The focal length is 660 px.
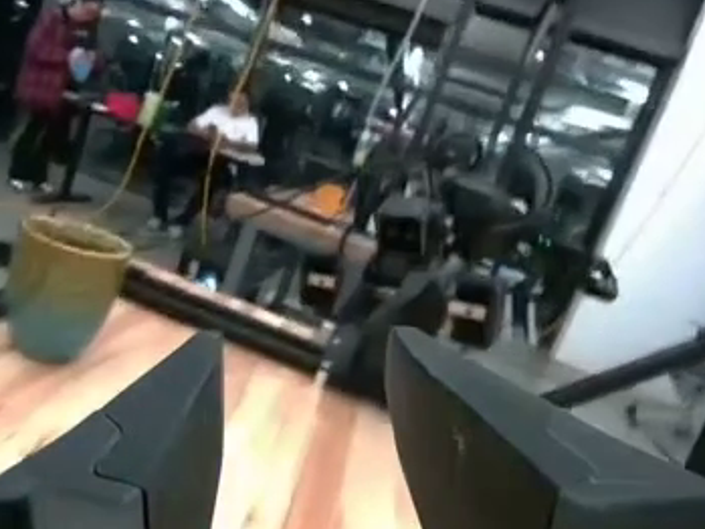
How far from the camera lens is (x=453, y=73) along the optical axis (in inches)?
150.29

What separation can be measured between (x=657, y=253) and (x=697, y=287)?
26.2 centimetres

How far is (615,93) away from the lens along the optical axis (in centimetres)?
371.2

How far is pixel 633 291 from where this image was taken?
3.696 metres

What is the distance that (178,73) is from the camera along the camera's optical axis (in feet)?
13.518

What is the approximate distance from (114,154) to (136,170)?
210 millimetres

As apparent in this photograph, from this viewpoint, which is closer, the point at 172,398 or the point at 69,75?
the point at 172,398

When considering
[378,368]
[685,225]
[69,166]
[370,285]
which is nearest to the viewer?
[370,285]

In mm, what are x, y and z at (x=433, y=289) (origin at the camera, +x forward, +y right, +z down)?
(579, 66, 21)

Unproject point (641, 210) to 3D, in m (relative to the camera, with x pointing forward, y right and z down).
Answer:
(3.662, 1.486, -0.285)

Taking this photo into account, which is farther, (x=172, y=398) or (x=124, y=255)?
(x=124, y=255)

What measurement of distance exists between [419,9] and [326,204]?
2252 mm

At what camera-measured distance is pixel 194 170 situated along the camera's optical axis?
3695mm

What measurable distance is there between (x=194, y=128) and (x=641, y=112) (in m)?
2.421

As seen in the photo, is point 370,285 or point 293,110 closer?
point 370,285

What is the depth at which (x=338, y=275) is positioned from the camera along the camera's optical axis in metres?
0.626

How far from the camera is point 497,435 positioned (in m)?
0.073

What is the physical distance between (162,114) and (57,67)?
2.808 ft

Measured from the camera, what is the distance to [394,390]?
0.103 metres

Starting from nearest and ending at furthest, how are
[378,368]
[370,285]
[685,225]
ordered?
[370,285] < [378,368] < [685,225]

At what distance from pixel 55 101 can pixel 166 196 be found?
1.102 m

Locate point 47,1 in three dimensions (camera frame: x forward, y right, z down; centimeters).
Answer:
(422.0, -211.3, -183.7)

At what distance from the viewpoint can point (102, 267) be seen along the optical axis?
0.535 metres
